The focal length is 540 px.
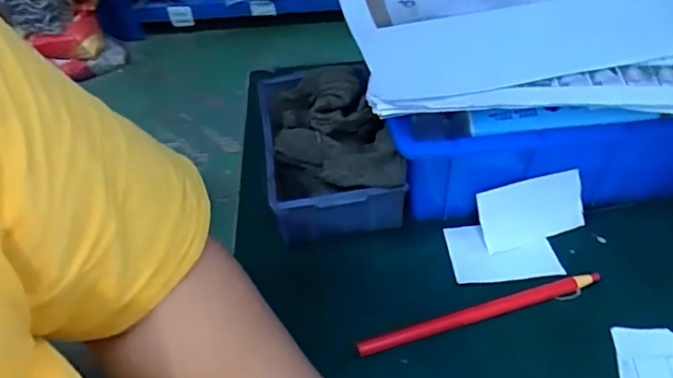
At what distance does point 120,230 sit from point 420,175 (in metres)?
0.215

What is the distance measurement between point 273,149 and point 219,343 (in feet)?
0.582

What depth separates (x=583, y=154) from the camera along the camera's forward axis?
359 millimetres

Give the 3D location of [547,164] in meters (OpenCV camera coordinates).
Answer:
(0.143, -0.017, 0.366)

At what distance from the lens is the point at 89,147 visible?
0.194m

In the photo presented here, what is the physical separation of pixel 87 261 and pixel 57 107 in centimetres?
5.4

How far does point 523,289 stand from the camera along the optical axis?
0.363 m

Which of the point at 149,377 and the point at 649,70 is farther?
the point at 649,70

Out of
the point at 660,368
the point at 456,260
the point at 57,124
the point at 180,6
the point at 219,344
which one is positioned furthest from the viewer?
the point at 180,6

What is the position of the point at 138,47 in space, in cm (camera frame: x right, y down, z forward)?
(-82.2, -58.8, 224.6)

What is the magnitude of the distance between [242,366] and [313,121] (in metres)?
0.221

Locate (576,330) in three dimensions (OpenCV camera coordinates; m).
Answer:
(0.152, 0.090, 0.343)

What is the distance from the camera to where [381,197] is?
14.48 inches

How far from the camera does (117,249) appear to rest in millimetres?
203

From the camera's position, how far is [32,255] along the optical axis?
0.170 metres

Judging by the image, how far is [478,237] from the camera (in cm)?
40.0

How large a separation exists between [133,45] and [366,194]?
7.002 feet

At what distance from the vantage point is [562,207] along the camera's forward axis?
0.387m

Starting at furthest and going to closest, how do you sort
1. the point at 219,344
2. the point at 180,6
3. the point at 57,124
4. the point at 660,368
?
the point at 180,6 → the point at 660,368 → the point at 219,344 → the point at 57,124

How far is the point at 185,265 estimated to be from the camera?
25.3cm

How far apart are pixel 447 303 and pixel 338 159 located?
0.125 m

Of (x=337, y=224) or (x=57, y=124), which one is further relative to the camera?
(x=337, y=224)
